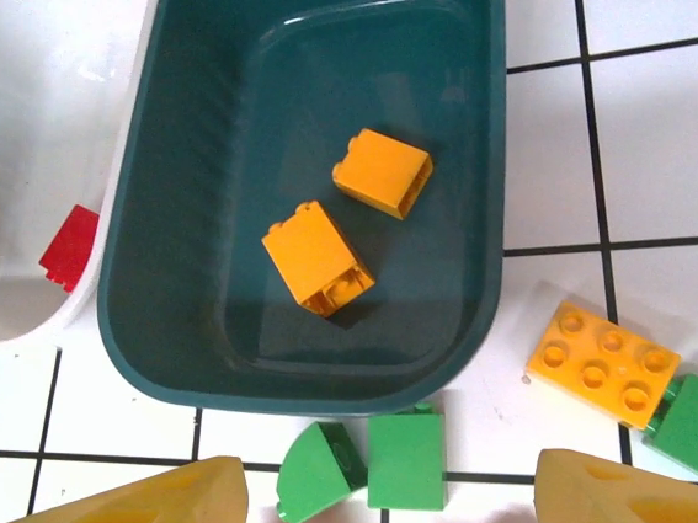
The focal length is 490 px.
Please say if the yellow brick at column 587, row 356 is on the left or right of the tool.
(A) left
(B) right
(B) right
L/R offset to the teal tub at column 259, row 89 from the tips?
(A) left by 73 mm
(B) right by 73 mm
(A) left by 73 mm
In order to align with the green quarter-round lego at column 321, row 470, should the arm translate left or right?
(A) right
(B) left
(B) left
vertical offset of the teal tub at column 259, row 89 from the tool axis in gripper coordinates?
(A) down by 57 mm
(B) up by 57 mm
(B) up by 57 mm
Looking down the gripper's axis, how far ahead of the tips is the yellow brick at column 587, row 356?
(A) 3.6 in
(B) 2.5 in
(A) 3.6 in
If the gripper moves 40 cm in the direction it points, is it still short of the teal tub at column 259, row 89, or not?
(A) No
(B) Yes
(A) No
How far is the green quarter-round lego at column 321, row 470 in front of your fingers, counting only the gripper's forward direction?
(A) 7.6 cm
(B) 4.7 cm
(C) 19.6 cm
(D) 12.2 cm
(A) 7.6 cm
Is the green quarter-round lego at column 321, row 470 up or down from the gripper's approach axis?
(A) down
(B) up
(A) down
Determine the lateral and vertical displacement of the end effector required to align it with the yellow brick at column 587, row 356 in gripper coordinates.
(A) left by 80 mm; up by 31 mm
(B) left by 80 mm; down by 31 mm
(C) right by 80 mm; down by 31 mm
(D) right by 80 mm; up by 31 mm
(C) right by 80 mm; down by 31 mm
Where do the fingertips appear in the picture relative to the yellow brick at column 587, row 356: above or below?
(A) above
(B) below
(B) below
